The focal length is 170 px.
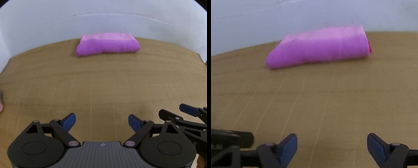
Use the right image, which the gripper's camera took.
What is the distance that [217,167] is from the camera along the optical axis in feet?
0.210

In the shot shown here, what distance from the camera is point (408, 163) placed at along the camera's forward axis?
7.8 cm

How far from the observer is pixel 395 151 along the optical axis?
0.081 m

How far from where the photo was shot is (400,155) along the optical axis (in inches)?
2.98
